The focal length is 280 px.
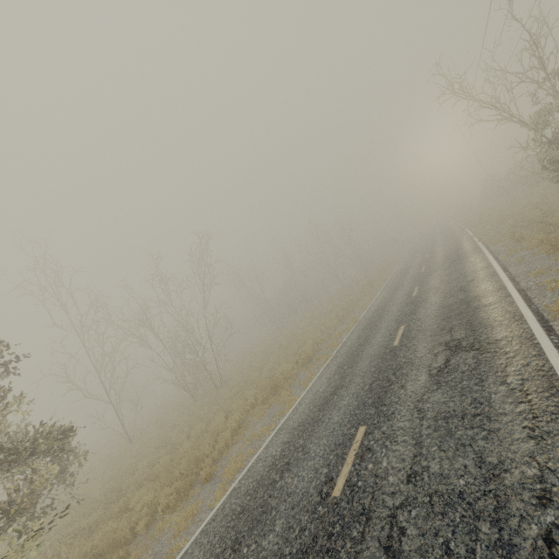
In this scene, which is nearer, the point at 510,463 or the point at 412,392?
the point at 510,463

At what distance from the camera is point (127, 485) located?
38.6 feet

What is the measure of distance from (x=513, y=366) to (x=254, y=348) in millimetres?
29118

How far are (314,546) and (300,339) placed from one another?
53.5 feet

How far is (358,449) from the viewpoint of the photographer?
559 centimetres

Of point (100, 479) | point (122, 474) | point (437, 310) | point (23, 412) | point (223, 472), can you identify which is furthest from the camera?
point (100, 479)

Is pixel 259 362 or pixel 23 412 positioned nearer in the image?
pixel 23 412

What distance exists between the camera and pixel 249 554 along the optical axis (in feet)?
15.4

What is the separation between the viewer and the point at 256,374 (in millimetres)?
18188

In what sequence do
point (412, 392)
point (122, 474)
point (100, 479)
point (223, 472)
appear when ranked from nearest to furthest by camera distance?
point (412, 392)
point (223, 472)
point (122, 474)
point (100, 479)

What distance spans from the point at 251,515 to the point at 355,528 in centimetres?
258

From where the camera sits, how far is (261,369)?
1975 centimetres

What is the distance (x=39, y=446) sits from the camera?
7.03 metres

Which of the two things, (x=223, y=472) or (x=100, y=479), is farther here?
(x=100, y=479)

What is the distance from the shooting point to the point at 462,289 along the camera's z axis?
36.9 feet

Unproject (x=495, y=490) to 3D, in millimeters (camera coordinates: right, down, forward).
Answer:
(2699, 2634, 3490)

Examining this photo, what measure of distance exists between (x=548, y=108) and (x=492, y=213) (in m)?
17.1

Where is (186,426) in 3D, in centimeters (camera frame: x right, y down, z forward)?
(-543, 859, 1631)

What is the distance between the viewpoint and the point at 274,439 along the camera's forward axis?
8312mm

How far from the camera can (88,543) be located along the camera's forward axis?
28.2 feet

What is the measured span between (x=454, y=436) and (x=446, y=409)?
0.76m

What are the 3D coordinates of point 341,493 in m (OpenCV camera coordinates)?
(1.05, 3.65, 4.76)
